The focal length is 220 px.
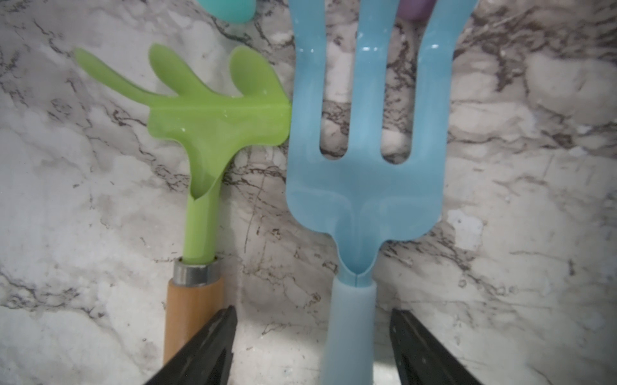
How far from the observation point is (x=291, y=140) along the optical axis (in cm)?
9.4

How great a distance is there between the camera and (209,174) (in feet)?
0.324

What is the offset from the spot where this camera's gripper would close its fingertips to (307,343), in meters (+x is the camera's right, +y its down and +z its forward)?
(-0.002, 0.016, 0.009)

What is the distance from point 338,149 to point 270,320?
0.084 m

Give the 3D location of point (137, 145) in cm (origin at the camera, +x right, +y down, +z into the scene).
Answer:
(-9.1, -2.5, 11.2)

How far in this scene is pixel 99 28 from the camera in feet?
0.369

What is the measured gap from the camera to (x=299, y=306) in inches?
4.09

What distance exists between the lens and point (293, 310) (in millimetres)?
104

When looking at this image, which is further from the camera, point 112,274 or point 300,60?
point 112,274

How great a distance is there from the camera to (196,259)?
0.093m

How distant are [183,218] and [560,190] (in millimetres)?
169

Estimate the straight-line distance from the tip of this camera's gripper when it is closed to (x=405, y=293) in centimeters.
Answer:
4.3

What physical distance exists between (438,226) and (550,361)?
0.070m

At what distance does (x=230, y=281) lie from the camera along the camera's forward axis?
10.8 centimetres

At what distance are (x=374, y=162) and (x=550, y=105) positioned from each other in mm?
73

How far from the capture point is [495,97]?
89mm

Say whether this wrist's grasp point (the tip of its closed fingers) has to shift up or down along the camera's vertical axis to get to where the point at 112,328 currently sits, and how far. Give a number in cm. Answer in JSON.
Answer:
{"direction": "down", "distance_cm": 1.8}

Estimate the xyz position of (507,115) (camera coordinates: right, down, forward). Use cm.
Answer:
(8.1, -3.1, 8.9)

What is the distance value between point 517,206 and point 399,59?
76mm

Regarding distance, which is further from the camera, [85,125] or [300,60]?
[85,125]

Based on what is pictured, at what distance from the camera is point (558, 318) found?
8.9cm

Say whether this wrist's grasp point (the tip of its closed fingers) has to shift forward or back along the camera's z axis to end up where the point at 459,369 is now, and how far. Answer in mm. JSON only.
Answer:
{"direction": "back", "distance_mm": 36}

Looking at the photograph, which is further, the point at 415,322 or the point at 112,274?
the point at 112,274

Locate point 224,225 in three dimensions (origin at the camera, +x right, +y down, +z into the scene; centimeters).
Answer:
(-4.3, 1.4, 10.7)

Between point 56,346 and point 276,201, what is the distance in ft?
0.511
